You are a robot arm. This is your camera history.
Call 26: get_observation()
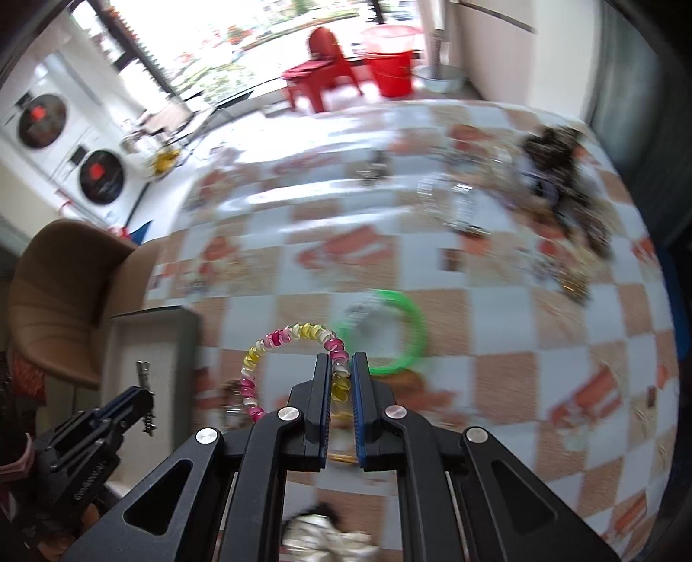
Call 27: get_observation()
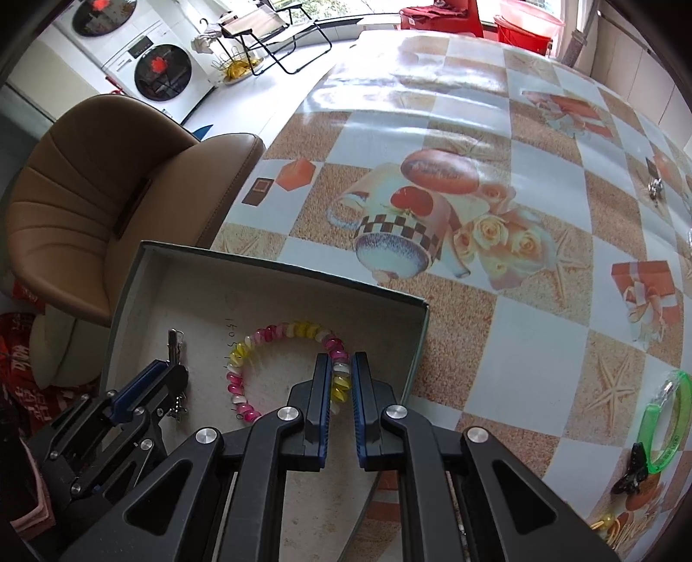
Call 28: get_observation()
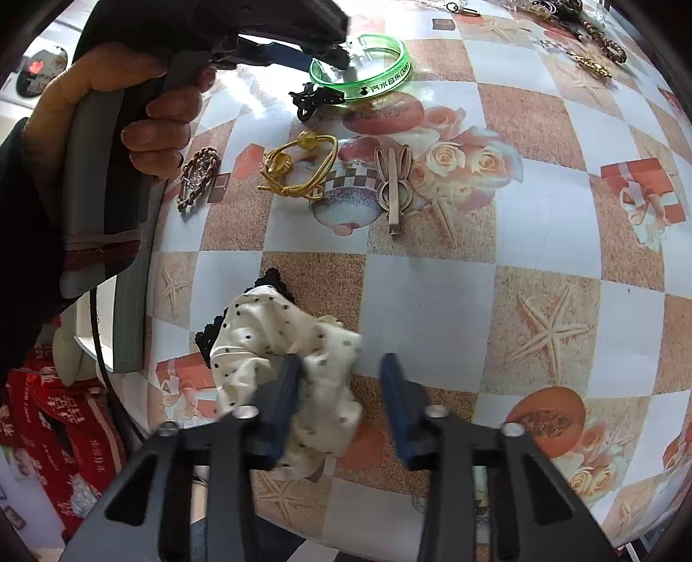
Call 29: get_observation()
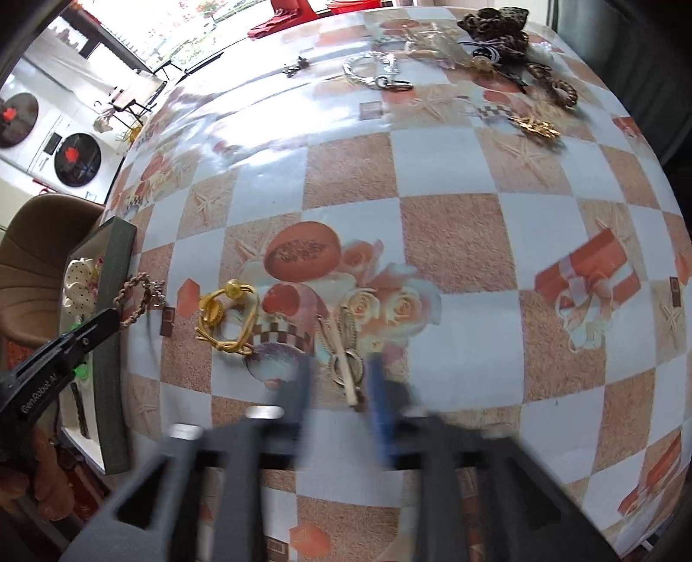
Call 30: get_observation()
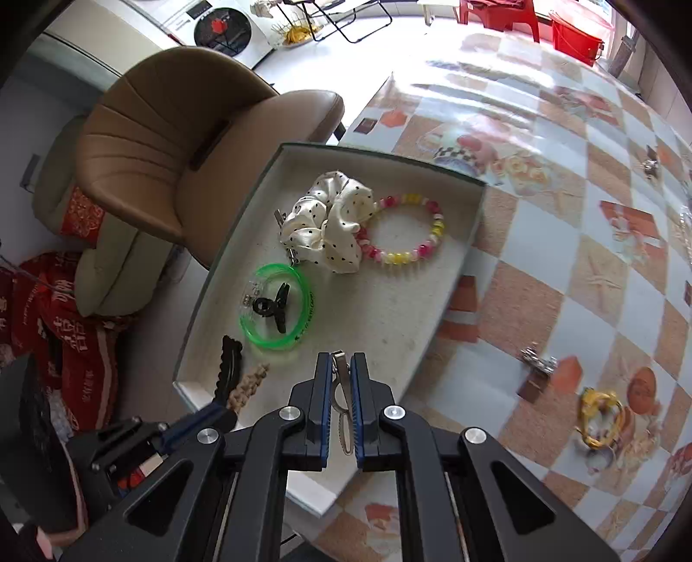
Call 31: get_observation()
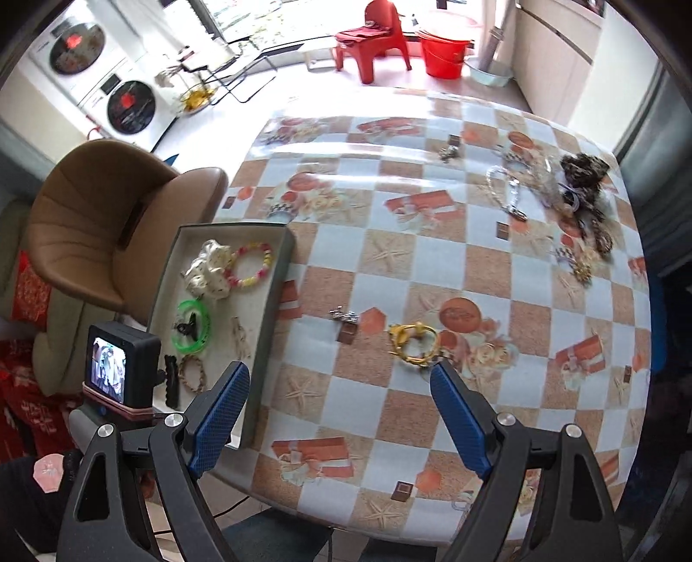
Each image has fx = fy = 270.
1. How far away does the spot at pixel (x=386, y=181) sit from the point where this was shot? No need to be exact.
about 36 cm
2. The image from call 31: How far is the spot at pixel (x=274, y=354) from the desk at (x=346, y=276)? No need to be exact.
about 13 cm
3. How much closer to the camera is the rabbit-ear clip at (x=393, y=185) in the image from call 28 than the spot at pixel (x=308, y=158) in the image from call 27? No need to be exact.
6 cm
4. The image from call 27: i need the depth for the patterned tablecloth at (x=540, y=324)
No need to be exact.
about 11 cm
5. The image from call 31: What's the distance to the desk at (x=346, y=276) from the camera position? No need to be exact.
about 33 cm
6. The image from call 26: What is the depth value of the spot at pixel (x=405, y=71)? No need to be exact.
about 111 cm
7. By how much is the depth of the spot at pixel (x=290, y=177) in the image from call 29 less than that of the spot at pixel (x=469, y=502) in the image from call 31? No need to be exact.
3 cm
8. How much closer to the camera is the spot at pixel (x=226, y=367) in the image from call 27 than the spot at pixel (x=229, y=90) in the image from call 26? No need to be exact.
141 cm
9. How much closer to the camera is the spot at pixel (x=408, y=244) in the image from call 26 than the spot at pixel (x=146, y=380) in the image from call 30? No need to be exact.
93 cm
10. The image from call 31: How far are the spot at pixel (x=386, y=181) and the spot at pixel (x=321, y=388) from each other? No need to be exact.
about 30 cm
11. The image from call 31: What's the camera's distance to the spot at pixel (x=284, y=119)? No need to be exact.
about 45 cm
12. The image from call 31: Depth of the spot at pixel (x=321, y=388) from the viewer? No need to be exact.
about 30 cm
